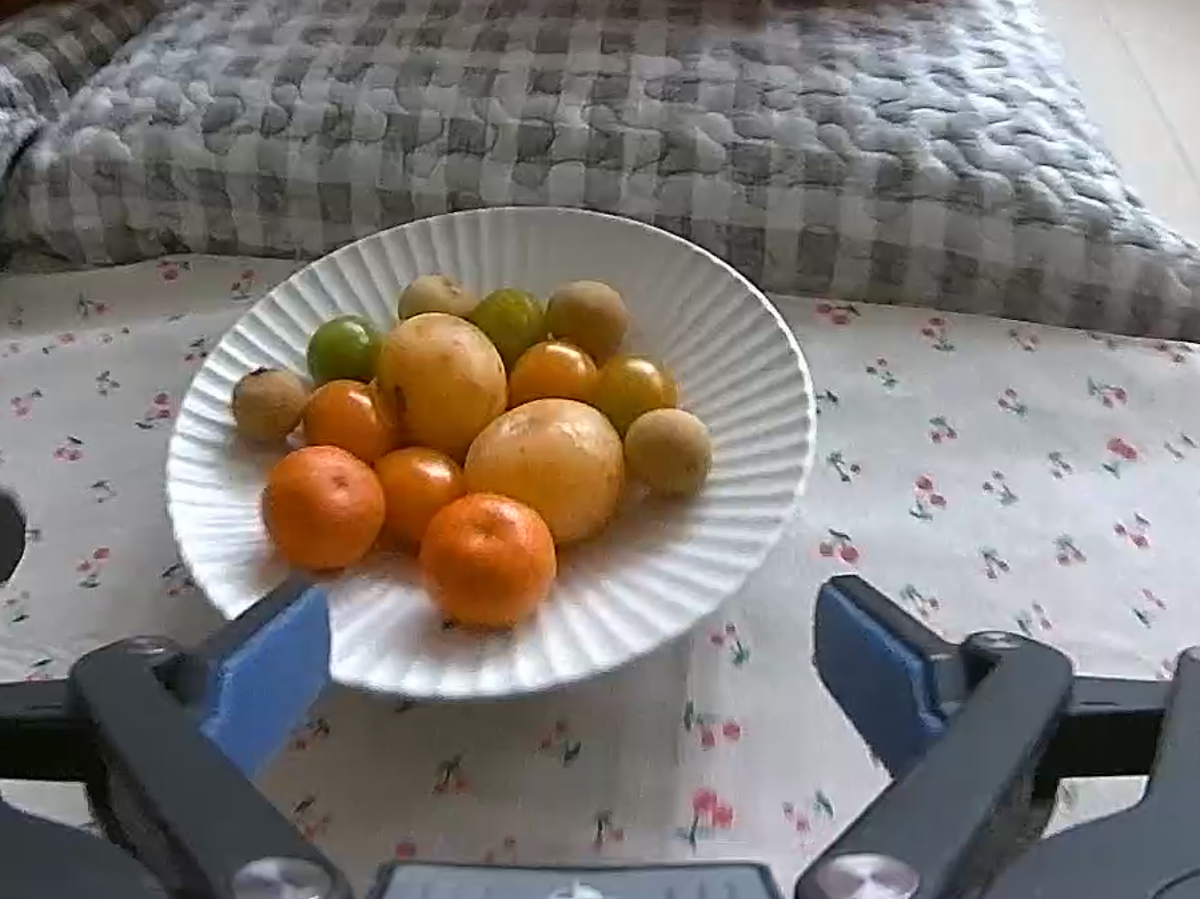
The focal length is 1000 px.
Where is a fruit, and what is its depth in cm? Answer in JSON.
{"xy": [486, 555], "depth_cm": 26.5}
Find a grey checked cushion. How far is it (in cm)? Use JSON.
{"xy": [857, 146], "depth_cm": 39.9}
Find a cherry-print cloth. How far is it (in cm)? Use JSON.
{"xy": [1124, 502], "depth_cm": 32.8}
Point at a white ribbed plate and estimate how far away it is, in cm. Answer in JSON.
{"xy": [628, 591], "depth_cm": 28.0}
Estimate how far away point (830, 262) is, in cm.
40.3
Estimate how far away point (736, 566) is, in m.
0.271
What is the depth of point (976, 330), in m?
0.384
